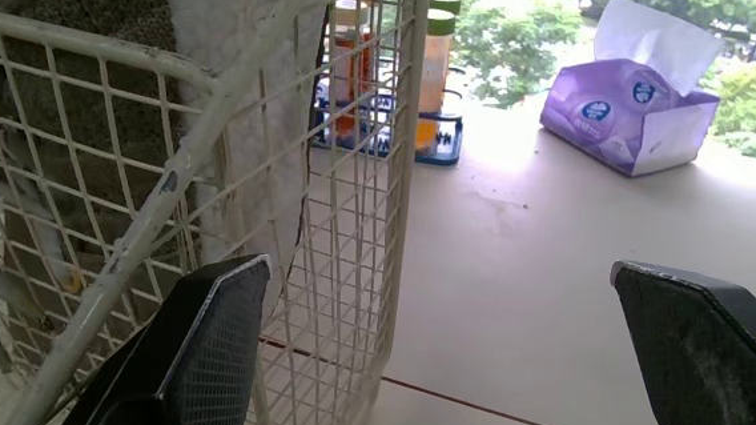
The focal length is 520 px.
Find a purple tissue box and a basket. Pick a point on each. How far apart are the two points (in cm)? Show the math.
Purple tissue box: at (614, 108), depth ≈ 51.4 cm
Basket: at (125, 241), depth ≈ 8.1 cm
Gap in the image plane ≈ 30.6 cm
Depth gap = 51.4 − 8.1 = 43.3 cm
Straight-line distance = √(gap in the image plane² + depth gap²) = √(30.6² + 43.3²) = 53.0 cm
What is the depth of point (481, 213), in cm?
41.2
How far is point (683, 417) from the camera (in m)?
0.077
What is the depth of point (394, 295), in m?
0.226
